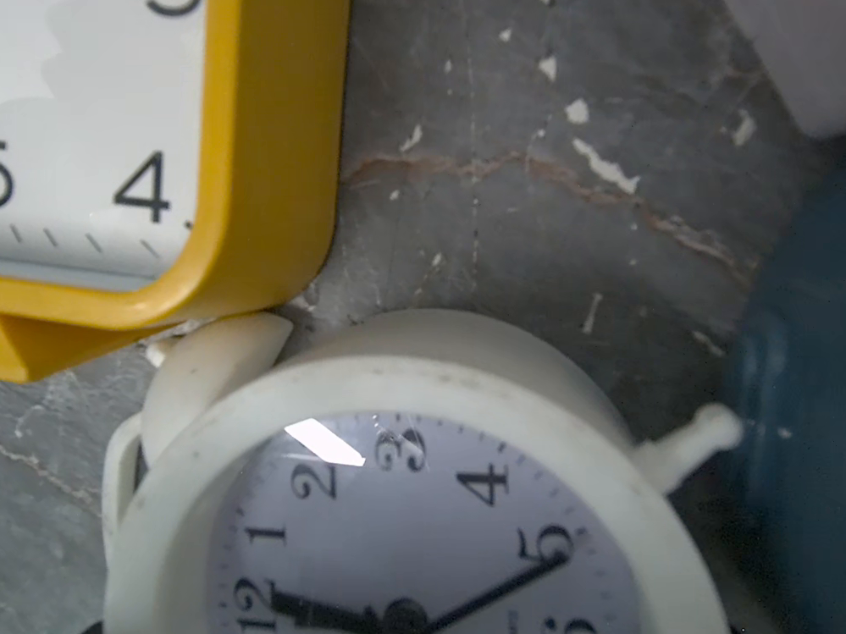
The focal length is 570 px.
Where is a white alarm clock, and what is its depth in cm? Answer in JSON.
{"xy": [420, 629], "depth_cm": 8.3}
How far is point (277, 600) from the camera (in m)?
0.086
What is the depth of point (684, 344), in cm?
10.2
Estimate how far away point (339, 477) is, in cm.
8.1
